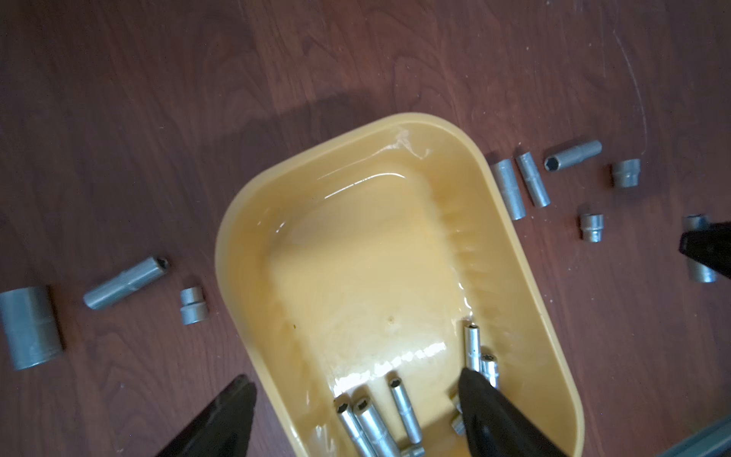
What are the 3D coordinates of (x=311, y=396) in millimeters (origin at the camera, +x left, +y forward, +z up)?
(34, 176, -104)

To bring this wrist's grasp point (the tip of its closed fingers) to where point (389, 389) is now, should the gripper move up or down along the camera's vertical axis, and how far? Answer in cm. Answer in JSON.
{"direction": "down", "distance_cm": 6.7}

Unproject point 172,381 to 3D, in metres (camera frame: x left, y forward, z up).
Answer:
(0.137, 0.186, -0.100)

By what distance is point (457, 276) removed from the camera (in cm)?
21.7

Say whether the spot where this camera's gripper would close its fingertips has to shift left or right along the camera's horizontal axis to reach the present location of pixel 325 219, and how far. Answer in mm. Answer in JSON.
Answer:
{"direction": "left", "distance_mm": 27}

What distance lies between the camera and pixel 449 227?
0.698 feet

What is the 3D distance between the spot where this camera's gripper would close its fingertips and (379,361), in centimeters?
12.1

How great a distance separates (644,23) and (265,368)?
43.3cm

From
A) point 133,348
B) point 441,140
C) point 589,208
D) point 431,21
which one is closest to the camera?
point 441,140

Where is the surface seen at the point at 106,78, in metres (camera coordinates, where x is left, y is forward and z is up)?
(0.182, 0.183, 0.104)

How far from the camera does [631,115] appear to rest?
0.248 m

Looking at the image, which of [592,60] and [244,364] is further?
[592,60]

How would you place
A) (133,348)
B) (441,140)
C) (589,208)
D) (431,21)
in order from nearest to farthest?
(441,140) → (133,348) → (431,21) → (589,208)

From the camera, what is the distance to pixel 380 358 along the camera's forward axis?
206 mm

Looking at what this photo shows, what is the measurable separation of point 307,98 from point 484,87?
0.513 feet

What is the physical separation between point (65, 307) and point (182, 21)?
20.9cm

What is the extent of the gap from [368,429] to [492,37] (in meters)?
0.323

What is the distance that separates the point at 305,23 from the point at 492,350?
0.953 feet

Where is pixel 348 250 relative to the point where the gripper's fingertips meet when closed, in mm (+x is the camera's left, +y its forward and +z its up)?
(9, 109, 38)

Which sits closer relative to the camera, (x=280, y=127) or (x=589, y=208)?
(x=280, y=127)

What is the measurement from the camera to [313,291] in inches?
7.81

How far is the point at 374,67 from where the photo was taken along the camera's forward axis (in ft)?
0.698

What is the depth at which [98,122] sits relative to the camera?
0.597 feet

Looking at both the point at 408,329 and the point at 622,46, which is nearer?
the point at 408,329

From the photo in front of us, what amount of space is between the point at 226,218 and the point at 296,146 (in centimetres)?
9.3

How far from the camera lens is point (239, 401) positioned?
0.258 ft

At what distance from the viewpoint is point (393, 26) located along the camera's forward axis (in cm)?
21.6
